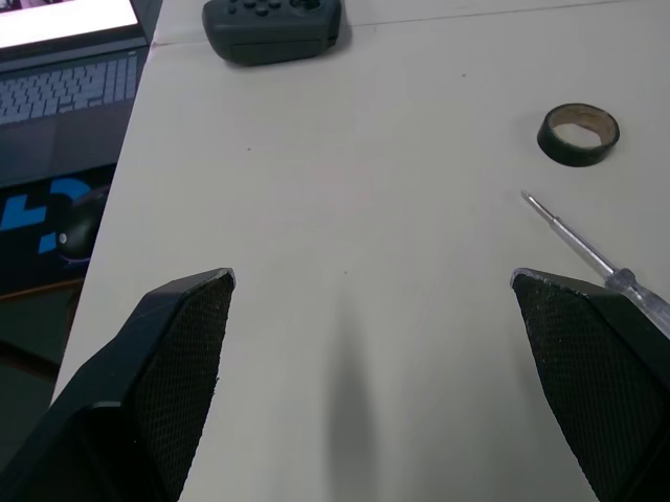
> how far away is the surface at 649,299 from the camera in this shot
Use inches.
The depth is 7.0 in.
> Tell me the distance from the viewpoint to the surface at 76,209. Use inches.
I'd say 16.9 in.
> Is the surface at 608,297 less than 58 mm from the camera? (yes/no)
no
